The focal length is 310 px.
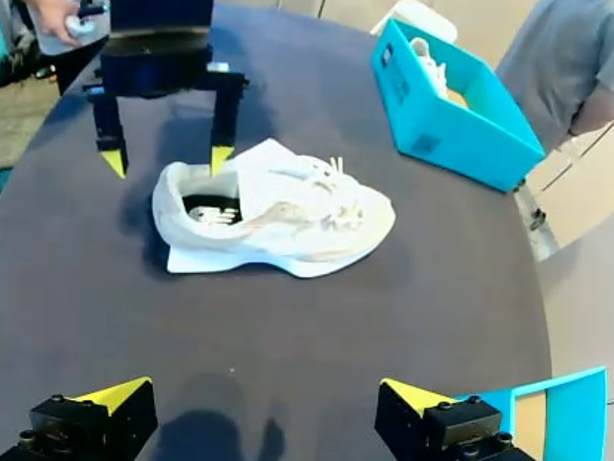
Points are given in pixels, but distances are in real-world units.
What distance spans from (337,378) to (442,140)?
427 millimetres

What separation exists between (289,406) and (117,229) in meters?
0.293

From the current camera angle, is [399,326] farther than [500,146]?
No

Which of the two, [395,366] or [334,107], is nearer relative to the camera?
[395,366]

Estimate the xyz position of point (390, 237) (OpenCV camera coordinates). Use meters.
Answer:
(0.120, 0.009, 0.437)

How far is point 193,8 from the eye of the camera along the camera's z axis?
154 millimetres

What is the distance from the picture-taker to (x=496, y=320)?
0.424 meters

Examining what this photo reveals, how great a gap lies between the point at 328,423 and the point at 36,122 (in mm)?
2089

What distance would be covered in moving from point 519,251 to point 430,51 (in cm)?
53.3

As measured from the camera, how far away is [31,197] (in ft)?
1.041

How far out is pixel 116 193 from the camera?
1.174ft

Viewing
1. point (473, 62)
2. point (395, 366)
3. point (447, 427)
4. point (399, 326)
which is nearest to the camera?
point (447, 427)

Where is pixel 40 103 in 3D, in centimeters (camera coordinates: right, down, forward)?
(-165.1, -91.7, 134.5)

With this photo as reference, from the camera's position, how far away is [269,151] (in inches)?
12.42

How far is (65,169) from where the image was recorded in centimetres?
35.4

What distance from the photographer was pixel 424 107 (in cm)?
45.9

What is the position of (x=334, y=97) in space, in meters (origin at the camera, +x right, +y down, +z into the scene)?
(0.059, -0.264, 0.577)

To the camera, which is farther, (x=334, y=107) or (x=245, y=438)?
(x=334, y=107)

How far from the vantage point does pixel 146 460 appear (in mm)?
219

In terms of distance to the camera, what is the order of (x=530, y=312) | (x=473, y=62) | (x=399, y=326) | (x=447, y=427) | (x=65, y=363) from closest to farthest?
(x=447, y=427)
(x=65, y=363)
(x=399, y=326)
(x=530, y=312)
(x=473, y=62)

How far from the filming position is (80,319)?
0.269m

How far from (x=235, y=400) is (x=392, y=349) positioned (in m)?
0.197

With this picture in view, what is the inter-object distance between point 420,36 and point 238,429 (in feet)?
2.871
